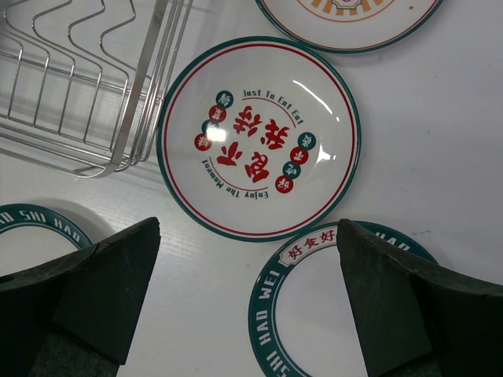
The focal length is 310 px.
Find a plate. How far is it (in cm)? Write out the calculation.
Location: (259, 139)
Edge pixels: (157, 139), (360, 139)
Size in the image = 360 − 157 = 203 px
True size ≈ 20.0 cm
Depth = focal length × true size / size in the image = 310 × 20.0 / 203 = 30.5 cm
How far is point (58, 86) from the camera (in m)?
0.34
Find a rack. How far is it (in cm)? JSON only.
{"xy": [86, 64], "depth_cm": 33.6}
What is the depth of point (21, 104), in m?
0.34
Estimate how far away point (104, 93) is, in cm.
33.6
